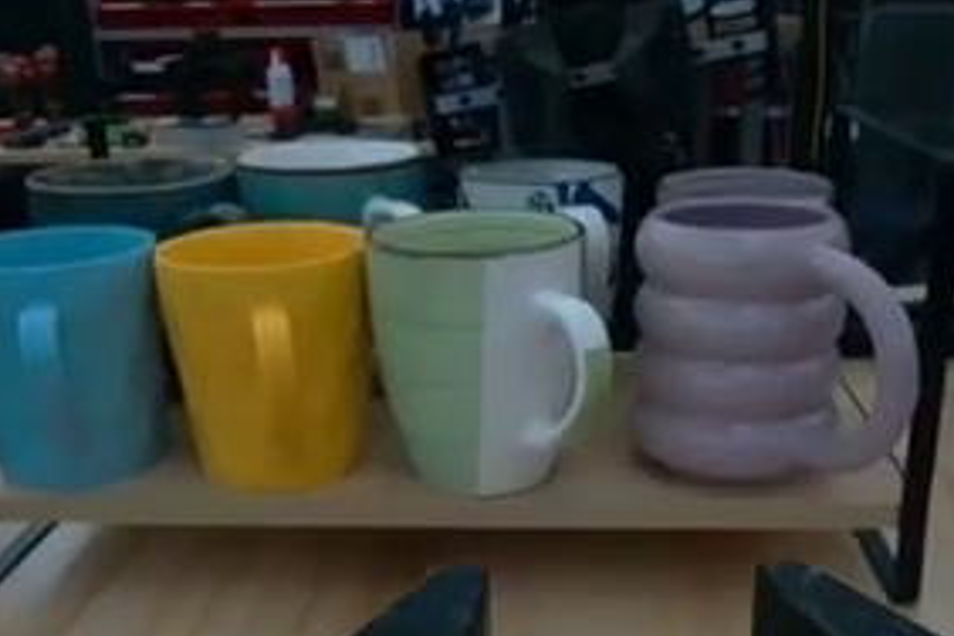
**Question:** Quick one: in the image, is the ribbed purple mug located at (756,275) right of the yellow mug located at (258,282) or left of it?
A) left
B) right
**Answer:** B

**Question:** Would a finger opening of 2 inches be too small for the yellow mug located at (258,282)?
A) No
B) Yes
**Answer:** B

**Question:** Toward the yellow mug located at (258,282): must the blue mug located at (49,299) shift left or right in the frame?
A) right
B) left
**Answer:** A

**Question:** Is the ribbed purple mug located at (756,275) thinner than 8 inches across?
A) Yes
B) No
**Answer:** A

